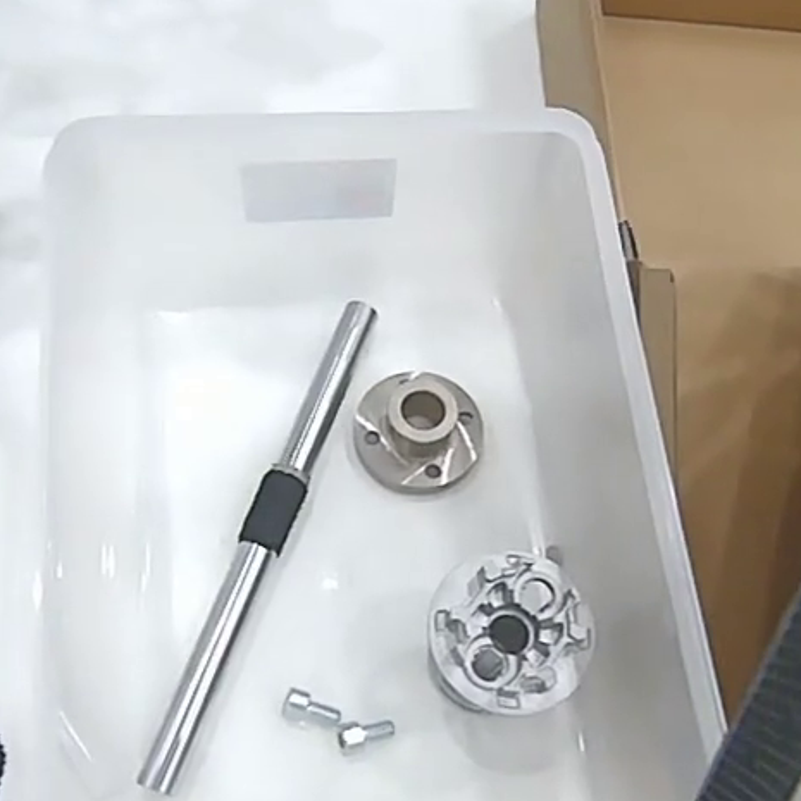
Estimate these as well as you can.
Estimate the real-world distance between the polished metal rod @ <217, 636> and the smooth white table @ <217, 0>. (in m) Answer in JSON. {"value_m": 0.36}
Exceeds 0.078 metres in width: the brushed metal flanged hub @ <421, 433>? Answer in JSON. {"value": false}
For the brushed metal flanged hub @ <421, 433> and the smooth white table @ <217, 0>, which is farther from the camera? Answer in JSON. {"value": "smooth white table"}
